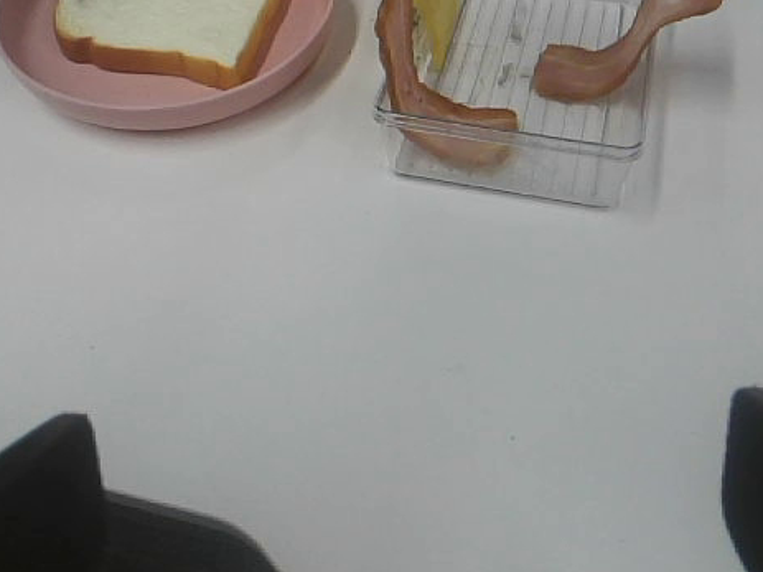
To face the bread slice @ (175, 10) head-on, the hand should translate 12.4 cm to the left and 2.6 cm up.
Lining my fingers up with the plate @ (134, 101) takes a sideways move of 14.4 cm to the left.
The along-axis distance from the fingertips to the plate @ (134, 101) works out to 37.2 cm.
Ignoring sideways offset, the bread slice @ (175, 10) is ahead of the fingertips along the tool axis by 40.5 cm.
